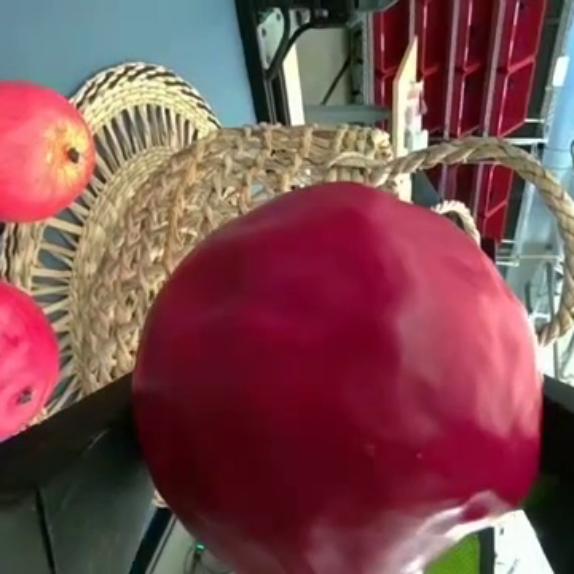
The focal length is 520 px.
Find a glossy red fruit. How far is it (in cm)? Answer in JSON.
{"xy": [11, 137], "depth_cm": 24.3}
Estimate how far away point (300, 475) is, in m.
0.07
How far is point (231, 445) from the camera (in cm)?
6.8
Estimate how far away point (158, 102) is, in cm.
43.1
